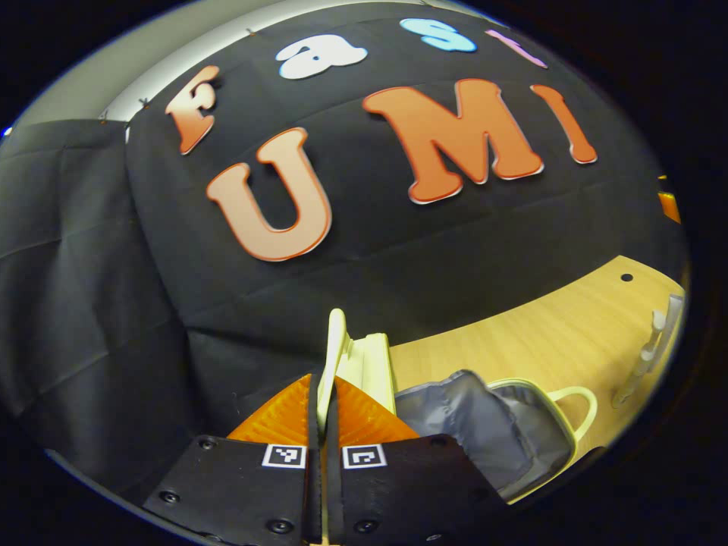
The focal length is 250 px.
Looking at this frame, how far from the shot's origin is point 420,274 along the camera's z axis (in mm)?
521

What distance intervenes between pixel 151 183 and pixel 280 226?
1.444 feet

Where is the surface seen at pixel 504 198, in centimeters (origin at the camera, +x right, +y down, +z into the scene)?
(31.5, -18.1, 44.5)

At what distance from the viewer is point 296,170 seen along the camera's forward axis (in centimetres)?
43.6

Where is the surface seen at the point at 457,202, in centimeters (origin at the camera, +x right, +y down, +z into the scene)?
(19.7, -16.1, 45.6)

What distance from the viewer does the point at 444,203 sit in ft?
1.49

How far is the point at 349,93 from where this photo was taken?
374 millimetres

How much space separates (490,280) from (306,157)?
50.3 centimetres

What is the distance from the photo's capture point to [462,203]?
45.7cm

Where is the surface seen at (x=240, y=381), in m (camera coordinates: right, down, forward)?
(-0.319, 0.335, 0.531)

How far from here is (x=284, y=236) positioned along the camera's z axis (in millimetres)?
494

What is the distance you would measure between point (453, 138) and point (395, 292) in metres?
0.39

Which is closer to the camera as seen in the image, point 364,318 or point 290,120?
point 290,120

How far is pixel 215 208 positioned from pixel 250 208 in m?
0.10

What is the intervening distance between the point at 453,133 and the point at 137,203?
836 millimetres

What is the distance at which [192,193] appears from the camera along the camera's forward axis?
0.46m

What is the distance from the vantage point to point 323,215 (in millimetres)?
472

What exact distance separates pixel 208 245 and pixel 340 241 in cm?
33.3

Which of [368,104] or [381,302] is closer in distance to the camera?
[368,104]

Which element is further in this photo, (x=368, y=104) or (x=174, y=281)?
(x=174, y=281)

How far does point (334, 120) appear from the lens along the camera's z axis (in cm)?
39.9
